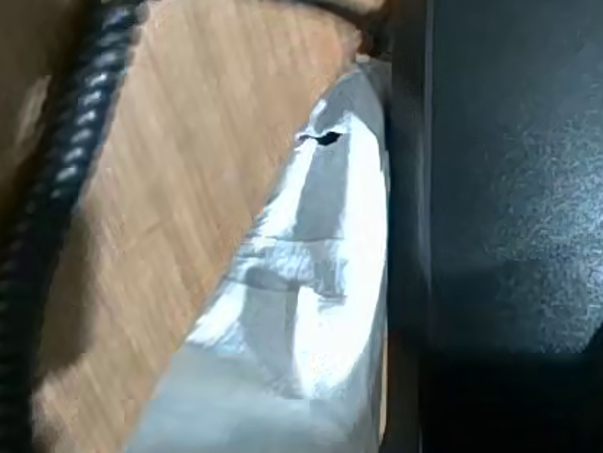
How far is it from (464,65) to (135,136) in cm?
19.0

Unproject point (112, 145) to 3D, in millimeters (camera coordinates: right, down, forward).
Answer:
(-50, -23, 269)

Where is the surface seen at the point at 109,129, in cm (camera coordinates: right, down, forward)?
(-5.0, -2.6, 26.2)

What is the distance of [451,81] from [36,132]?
0.616 ft

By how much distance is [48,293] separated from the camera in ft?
0.856

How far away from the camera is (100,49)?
0.254m

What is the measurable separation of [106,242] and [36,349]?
3.4cm

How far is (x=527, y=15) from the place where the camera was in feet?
0.308

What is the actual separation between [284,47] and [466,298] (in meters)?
0.208

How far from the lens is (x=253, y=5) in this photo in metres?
0.279

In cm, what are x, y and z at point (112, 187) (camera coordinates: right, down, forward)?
(-5.1, -1.1, 27.3)

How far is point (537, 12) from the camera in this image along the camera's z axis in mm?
94

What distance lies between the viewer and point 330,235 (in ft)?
0.283

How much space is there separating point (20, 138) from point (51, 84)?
0.016m

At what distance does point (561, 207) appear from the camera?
3.67 inches

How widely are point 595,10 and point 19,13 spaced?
19.1 cm

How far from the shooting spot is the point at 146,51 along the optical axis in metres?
0.267

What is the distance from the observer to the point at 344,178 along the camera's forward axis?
0.301 ft
